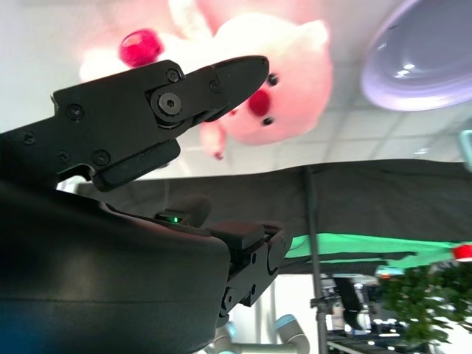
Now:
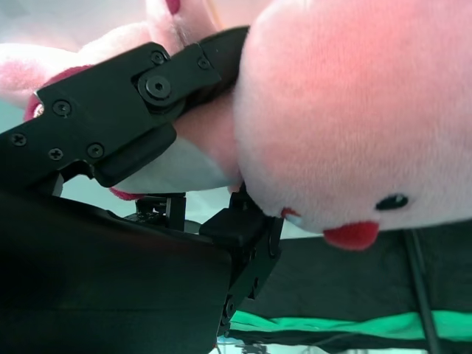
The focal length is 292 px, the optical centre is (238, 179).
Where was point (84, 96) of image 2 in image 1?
moved
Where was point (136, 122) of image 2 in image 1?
moved
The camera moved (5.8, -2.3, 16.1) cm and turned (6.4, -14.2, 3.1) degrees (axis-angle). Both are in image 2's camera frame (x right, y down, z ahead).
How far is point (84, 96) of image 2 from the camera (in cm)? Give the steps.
Match in image 1: it moved, so can't triangulate
Depth by eye ≈ 6.8 cm
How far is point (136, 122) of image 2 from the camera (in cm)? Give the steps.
Match in image 1: it moved, so can't triangulate
Depth by eye ≈ 7.5 cm
